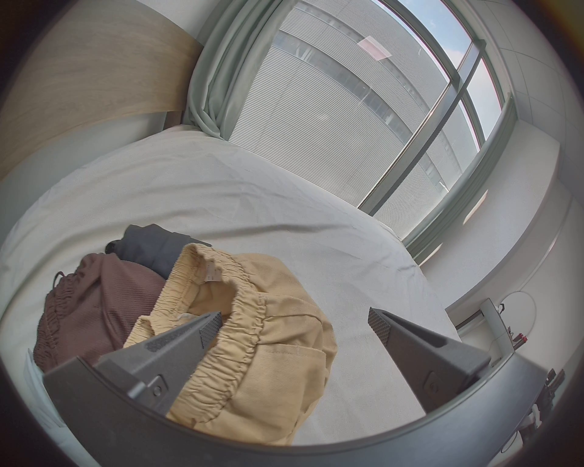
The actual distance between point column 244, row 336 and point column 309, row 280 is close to 0.284 metres.
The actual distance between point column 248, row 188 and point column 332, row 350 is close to 0.515 metres.
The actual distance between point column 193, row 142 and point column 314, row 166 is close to 0.846 metres.
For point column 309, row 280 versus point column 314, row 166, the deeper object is point column 314, row 166.
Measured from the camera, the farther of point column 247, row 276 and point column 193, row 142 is point column 193, row 142.
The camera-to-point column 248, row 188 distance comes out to 0.531 metres.
